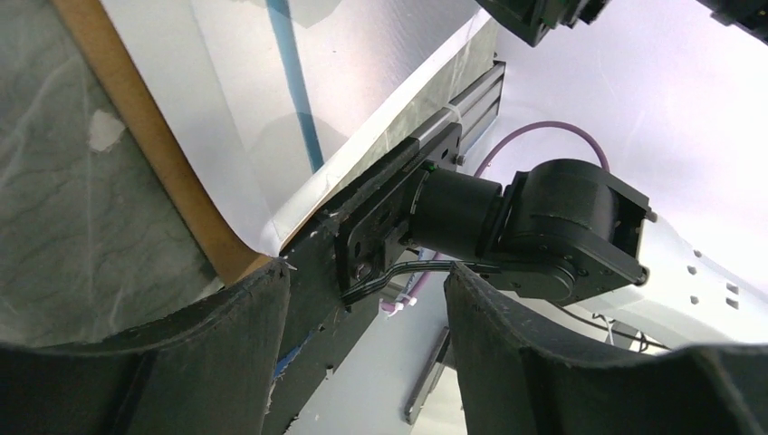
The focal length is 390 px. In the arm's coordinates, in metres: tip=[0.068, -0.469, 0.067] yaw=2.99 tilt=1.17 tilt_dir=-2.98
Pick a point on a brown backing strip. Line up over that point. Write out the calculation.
Brown backing strip: pixel (235, 260)
Going straight down, the gripper lands at: (267, 234)
Error right in the image ~ -0.018 m
Error up in the image ~ -0.002 m
Image right, in the arm's axes = (cos(yaw), sin(yaw)) = (cos(2.99), sin(2.99)) = (-0.989, 0.151)
Image up, in the arm's axes = (-sin(yaw), cos(yaw)) = (-0.151, -0.989)
Move = error right * image right + error up * image up = -0.018 * (-0.989, 0.151) + (-0.002) * (-0.151, -0.989) = (0.018, -0.001) m
Goal = tip + move = (0.068, -0.469) + (0.018, -0.001) = (0.086, -0.470) m
Length of the move = sqrt(0.018**2 + (-0.001)**2) = 0.018 m
Lined up to begin with (within 0.02 m)? 0.018 < 0.02, so yes
